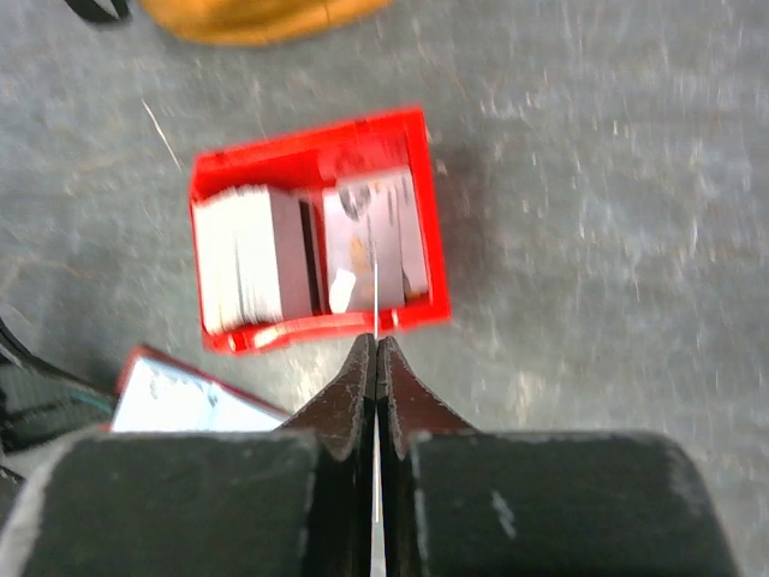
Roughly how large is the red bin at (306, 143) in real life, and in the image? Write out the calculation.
Real size ≈ 12.1 cm
Opposite edges: (298, 132), (331, 337)
Size in the image = √((331 − 298)² + (337 − 132)²) = 208 px
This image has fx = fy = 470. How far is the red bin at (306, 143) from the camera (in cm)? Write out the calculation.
Distance = focal length × real size / size in the image = 470 × 12.1 / 208 = 27.3 cm
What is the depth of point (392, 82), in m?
0.35
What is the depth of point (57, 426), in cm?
34.0
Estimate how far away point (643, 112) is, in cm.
31.0
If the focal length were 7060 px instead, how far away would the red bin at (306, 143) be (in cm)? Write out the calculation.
Distance = focal length × real size / size in the image = 7060 × 12.1 / 208 = 410.7 cm
